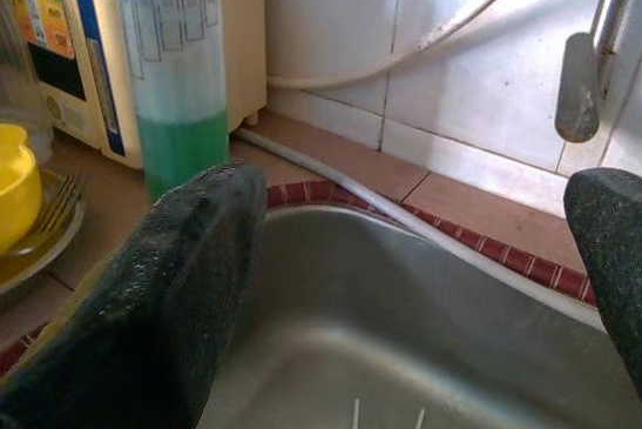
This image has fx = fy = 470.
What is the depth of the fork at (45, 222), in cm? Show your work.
Actual size ~ 6.6 cm
Endpoints: (19, 255), (83, 178)
Apparent size = sqrt((83 - 19)**2 + (255 - 178)**2) = 100 px
Distance from the camera = focal length * actual size / apparent size = 470 * 6.6 / 100 = 31.0 cm
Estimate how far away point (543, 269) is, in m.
0.343
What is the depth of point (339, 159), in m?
0.447
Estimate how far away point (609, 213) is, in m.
0.084
